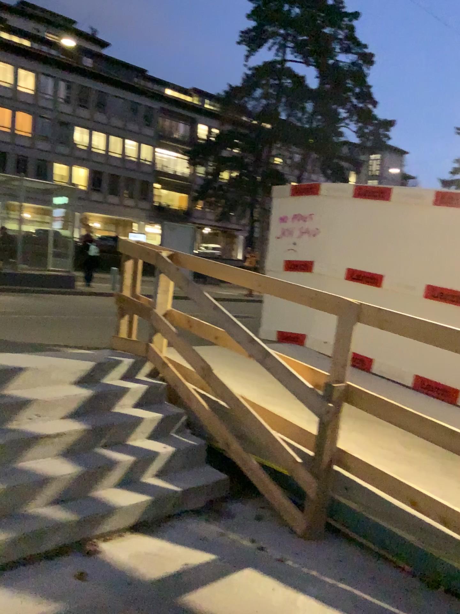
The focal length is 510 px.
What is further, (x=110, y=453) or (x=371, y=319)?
(x=110, y=453)

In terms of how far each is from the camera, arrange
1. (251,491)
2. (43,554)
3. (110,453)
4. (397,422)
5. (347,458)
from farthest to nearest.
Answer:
(251,491) > (110,453) > (347,458) > (397,422) > (43,554)

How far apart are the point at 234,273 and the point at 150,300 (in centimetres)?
110

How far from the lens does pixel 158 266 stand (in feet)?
14.3

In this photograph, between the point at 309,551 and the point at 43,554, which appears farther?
the point at 309,551

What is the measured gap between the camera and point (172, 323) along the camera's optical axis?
4.32 metres

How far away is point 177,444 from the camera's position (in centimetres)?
386

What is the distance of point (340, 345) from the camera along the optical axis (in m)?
3.16

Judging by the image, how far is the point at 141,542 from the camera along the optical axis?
9.75 feet

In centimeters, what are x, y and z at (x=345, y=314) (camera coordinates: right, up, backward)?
(72, -9, -315)

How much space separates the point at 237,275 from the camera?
12.4ft

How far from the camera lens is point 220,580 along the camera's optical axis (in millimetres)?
2723

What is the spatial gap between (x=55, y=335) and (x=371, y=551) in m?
2.98

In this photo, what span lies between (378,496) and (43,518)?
1.96 metres

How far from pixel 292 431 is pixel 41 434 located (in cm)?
172

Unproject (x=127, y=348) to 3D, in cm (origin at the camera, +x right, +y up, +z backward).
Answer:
(-94, -44, -466)

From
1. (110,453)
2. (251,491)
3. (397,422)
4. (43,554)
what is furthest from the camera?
(251,491)

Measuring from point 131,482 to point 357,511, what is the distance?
147 centimetres

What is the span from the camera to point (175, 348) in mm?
4289

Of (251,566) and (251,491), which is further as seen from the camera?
(251,491)

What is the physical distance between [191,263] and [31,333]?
1493 mm

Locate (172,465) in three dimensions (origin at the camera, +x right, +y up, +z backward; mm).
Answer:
(-416, -1212, -3730)

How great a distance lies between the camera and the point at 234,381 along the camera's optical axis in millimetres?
3832
